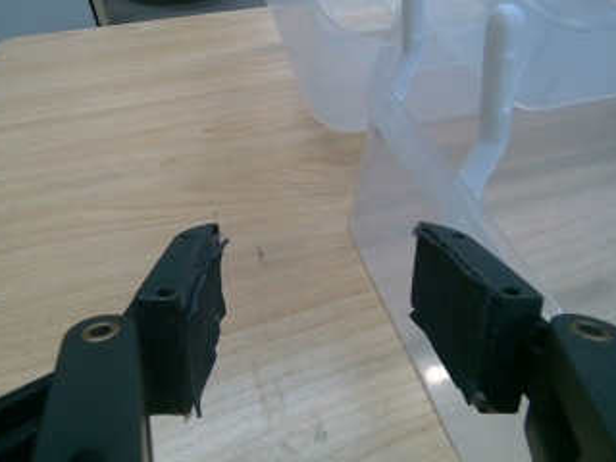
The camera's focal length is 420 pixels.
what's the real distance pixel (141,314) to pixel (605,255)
28.6 cm
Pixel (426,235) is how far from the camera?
9.9 cm
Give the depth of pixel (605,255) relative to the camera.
26.6 cm
